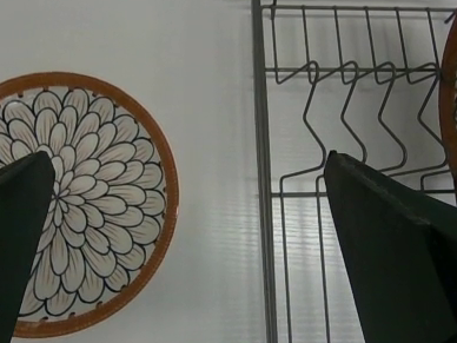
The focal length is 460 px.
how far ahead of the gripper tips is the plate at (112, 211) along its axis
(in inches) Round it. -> 4 inches
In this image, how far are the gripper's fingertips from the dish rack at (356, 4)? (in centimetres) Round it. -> 36 centimetres
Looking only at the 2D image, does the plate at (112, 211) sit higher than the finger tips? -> no
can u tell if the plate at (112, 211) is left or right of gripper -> left
